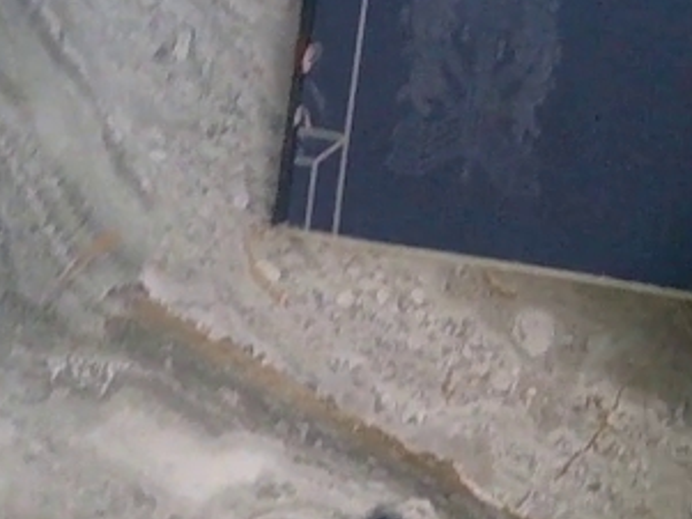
Depth reading at pixel (185, 460)?
170 mm
How far is pixel (550, 42) from where the picture was taken?
190 mm
Give the depth of pixel (580, 157) relative to the camera.
191 mm
How much is the distance from pixel (185, 460) to pixel (550, 42)?
112 mm
Say the depth of pixel (279, 44).
179 mm
camera to pixel (617, 152) distance pls
194 mm
